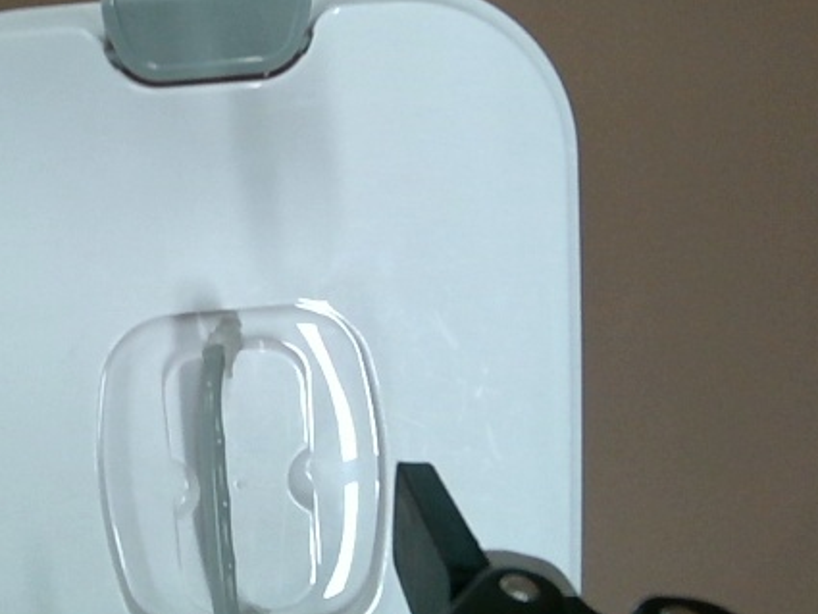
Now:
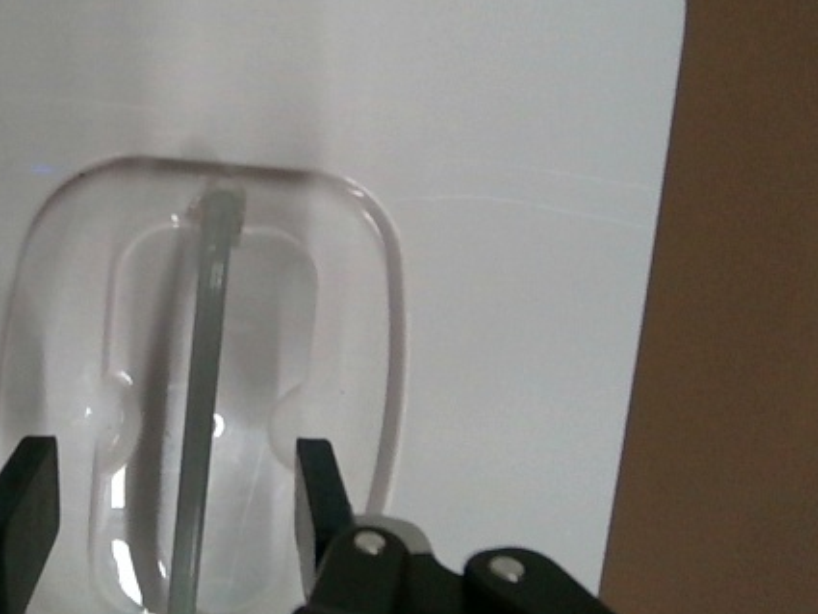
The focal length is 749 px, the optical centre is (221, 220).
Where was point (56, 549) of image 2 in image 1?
[159, 579]
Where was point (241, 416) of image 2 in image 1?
[267, 475]
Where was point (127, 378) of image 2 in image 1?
[183, 459]
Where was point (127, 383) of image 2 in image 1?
[184, 462]
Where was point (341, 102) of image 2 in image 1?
[303, 252]
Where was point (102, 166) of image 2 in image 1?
[144, 324]
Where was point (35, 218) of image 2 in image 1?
[106, 365]
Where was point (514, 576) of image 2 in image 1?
on the gripper
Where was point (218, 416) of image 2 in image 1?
[256, 477]
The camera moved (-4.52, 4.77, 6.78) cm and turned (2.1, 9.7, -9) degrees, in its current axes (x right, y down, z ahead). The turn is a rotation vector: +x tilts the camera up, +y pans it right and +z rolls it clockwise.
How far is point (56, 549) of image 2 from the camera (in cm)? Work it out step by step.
In image 1: (159, 579)
Lens distortion: small
Without the rotation = (159, 579) rotated by (-2.1, -9.7, 9) degrees = (-35, 602)
Parallax in x = -35 − 56 = -91 px
Pixels from centre = -35 − 221 = -256 px
Depth = (focal length × move right − pixels from centre × move ahead) ÷ parallax = (749 × (-4.52) − (-256) × 6.78) ÷ (-91) = (-3385.48 − (-1735.68)) ÷ (-91) = -1649.8 ÷ (-91) = 18.1 cm
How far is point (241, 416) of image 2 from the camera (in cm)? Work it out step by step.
In image 1: (267, 475)
Lens distortion: small
Without the rotation = (267, 475) rotated by (-2.1, -9.7, 9) degrees = (96, 502)
Parallax in x = 96 − 241 = -145 px
Pixels from centre = 96 − 221 = -125 px
Depth = (focal length × move right − pixels from centre × move ahead) ÷ parallax = (749 × (-4.52) − (-125) × 6.78) ÷ (-145) = (-3385.48 − (-847.5)) ÷ (-145) = -2537.98 ÷ (-145) = 17.5 cm
